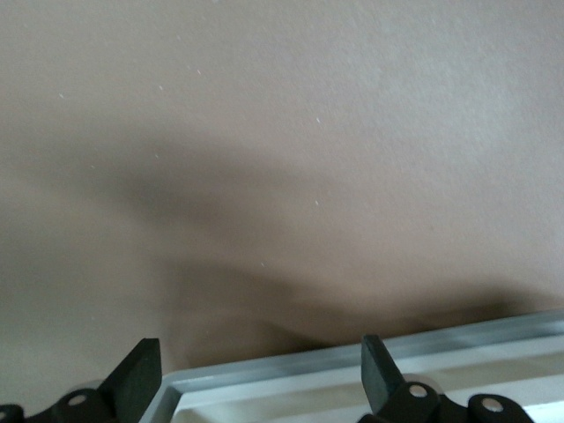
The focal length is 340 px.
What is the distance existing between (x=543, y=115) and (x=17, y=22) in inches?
10.81

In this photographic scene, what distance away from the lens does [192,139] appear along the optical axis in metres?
0.19

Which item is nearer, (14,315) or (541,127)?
(541,127)

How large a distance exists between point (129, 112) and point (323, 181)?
112 mm

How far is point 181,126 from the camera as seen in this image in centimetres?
18.5

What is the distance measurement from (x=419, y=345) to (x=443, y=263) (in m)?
0.05

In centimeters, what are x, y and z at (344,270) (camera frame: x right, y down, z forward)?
(3.5, 3.3, 20.4)

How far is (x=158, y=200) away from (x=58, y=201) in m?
0.06

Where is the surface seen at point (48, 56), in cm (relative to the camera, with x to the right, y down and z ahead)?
(-12.4, -8.3, 17.8)

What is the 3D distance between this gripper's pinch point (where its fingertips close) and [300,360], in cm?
5.7

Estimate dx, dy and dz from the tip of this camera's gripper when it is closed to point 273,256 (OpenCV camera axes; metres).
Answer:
(0.004, -0.038, 0.039)

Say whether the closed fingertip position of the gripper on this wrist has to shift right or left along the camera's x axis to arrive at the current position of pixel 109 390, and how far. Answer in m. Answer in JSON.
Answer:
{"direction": "left", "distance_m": 0.048}

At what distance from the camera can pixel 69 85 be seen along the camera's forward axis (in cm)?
18.1

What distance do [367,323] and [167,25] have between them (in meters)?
0.20

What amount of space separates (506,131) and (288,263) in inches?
5.43

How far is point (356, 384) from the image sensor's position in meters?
0.19

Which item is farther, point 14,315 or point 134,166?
point 14,315

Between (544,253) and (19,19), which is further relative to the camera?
(544,253)

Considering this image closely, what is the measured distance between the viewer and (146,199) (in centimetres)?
19.7

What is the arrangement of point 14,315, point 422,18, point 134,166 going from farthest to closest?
point 14,315, point 134,166, point 422,18

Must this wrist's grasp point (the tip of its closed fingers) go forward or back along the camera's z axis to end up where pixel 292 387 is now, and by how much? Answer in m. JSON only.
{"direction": "forward", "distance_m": 0.033}

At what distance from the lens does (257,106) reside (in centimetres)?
18.0

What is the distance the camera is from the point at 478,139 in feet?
0.59

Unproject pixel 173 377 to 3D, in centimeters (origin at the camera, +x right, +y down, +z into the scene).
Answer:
(-7.1, 10.4, 21.7)

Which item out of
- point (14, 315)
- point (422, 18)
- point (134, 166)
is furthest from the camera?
point (14, 315)

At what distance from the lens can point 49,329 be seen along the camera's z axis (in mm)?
225

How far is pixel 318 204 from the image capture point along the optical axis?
0.19 metres
